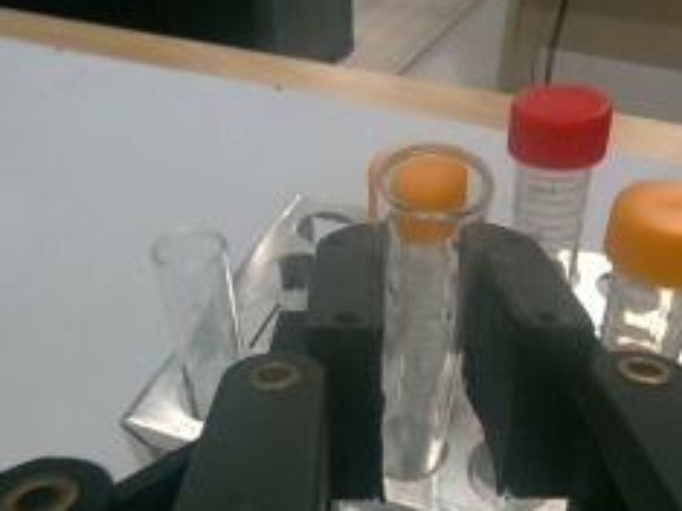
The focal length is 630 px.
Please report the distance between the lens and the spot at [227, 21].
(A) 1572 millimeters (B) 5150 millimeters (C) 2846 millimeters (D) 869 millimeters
A
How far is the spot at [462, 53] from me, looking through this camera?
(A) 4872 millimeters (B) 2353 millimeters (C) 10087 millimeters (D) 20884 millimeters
B
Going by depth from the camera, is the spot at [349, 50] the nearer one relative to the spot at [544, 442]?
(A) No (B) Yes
A
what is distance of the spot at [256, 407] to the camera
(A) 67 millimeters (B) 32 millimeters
A
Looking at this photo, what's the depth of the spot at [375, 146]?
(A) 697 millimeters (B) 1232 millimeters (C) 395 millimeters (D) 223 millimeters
C
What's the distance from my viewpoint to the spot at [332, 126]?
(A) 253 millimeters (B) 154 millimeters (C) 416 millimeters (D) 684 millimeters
C
